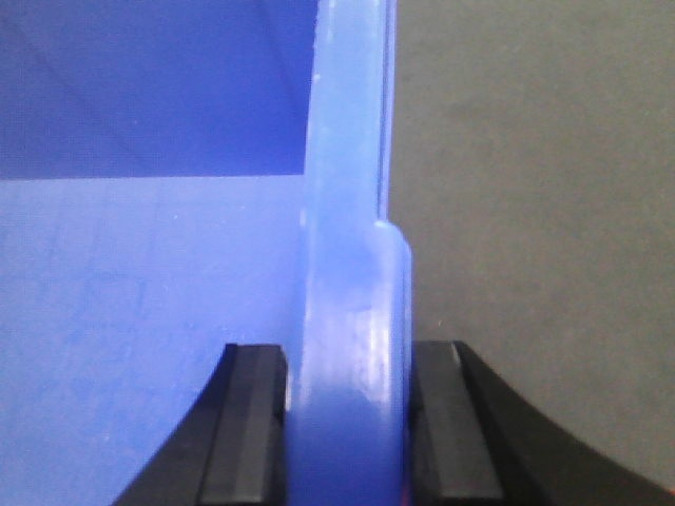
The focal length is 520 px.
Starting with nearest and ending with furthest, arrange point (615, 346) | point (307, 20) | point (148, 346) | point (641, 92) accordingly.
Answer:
1. point (307, 20)
2. point (148, 346)
3. point (615, 346)
4. point (641, 92)

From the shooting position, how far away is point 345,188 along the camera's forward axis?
0.334 feet

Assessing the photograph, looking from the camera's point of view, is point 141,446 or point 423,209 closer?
point 141,446

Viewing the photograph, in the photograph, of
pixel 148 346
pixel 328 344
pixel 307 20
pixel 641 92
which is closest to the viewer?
pixel 328 344

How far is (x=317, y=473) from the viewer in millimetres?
90

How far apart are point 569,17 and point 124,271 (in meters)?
0.66

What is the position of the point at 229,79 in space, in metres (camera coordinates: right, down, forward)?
(-0.052, -0.073, 0.242)

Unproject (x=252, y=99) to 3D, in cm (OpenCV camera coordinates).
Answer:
(-4.3, -6.8, 25.5)

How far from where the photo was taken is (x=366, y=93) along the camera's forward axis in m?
0.11

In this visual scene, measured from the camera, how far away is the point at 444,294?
1.593 ft

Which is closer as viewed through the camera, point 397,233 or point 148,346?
point 397,233

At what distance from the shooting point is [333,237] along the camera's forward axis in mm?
99

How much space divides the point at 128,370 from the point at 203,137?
0.432 feet

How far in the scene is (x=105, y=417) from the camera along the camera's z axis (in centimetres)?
27.2

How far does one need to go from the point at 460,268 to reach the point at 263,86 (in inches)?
12.38

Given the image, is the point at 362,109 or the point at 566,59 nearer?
the point at 362,109

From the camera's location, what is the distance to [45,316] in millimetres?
296

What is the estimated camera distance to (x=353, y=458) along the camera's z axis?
3.60 inches

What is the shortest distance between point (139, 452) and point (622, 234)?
459mm

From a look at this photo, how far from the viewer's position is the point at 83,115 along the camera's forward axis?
26.7cm

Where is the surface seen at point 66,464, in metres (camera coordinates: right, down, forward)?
(-0.139, 0.115, 0.266)

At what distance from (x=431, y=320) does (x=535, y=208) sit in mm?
171

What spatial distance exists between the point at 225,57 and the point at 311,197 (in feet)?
0.50
